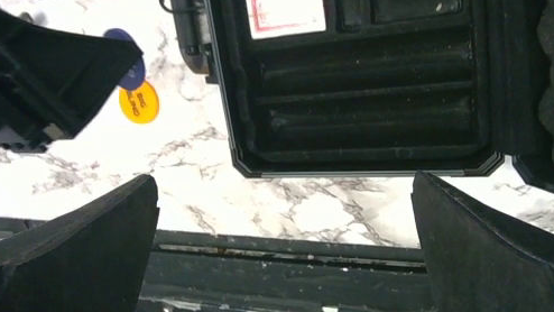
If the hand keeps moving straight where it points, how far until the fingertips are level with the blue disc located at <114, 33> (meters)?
0.173 meters.

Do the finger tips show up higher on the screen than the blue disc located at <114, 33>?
No.

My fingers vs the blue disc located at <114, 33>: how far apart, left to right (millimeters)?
127 millimeters left.

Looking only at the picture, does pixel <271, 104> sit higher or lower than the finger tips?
Higher.

